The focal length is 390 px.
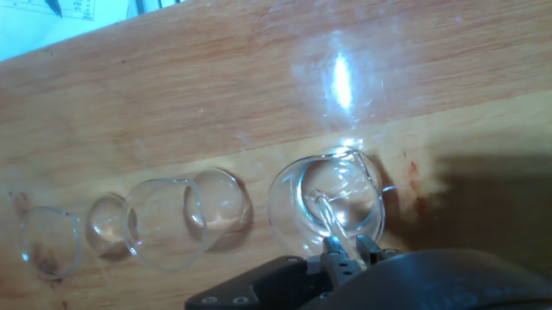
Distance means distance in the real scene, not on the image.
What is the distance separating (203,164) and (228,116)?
59 millimetres

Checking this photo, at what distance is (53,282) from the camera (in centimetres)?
49.5

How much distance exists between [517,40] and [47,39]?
19.38 inches

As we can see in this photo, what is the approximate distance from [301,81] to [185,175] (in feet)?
0.538

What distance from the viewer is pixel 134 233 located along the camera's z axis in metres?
0.454

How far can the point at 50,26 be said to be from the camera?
1.494ft

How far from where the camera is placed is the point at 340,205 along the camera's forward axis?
36.1cm

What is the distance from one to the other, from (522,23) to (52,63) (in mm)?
490

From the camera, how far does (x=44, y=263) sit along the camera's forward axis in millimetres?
494

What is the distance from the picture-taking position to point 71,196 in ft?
1.549

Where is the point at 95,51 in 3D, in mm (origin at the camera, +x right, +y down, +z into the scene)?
(-210, -119, 442)

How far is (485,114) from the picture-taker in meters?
0.346

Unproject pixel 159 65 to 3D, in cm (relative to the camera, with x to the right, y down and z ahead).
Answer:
(-13.3, -9.9, 42.3)

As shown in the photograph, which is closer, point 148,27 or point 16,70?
point 148,27

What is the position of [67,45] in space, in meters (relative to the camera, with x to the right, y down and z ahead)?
(-0.246, -0.128, 0.451)

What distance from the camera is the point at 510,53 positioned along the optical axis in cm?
33.6

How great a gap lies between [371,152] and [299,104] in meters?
0.085

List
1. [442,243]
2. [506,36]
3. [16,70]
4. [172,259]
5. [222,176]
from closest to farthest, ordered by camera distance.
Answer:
[506,36]
[442,243]
[222,176]
[172,259]
[16,70]

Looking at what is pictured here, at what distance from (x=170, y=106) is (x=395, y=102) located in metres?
0.235

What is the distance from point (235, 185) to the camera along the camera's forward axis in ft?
1.358

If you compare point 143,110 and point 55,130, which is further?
point 55,130

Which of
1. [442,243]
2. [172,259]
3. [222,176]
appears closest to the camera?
[442,243]
